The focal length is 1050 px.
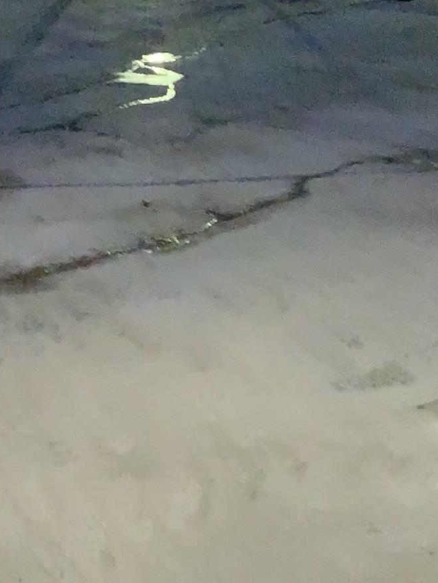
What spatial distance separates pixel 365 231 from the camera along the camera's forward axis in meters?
3.98

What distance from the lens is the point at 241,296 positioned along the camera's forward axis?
11.4 ft

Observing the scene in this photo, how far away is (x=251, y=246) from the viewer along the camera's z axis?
387 cm

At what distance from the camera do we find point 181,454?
8.58 ft

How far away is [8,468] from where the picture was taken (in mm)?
2556

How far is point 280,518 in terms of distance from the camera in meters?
2.36

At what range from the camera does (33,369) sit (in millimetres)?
3014

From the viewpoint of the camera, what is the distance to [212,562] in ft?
7.27

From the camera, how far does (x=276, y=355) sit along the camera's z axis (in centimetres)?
308
